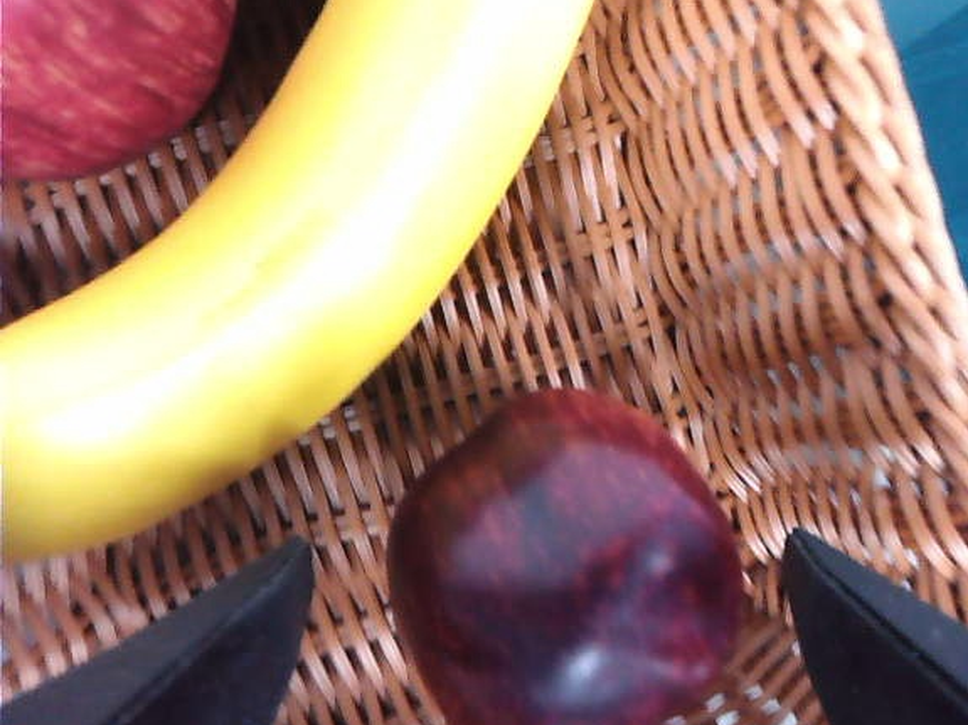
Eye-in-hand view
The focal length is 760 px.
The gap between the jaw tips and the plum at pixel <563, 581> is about 1.3 centimeters.
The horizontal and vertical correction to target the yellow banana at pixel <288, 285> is 4.4 centimeters left and 4.0 centimeters up.
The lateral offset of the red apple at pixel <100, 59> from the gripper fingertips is 6.8 centimeters left.
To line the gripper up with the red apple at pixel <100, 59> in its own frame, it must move 7.4 centimeters up.
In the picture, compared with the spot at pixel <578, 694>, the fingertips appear higher.
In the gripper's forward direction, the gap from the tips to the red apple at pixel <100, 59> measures 1.8 centimeters.
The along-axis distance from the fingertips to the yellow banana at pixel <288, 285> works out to 1.7 centimeters.
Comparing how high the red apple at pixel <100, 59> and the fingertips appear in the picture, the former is higher.
